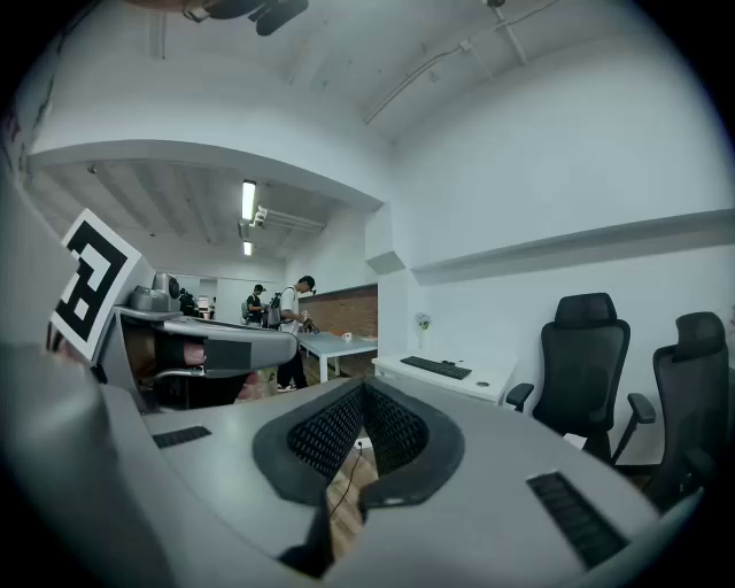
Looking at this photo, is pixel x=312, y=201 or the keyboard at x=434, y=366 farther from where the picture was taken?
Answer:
pixel x=312, y=201
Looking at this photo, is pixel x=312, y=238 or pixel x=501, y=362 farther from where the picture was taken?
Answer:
pixel x=312, y=238
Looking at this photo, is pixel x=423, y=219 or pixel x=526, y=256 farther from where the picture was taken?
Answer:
pixel x=423, y=219
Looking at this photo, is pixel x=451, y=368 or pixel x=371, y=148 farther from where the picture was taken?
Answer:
pixel x=371, y=148
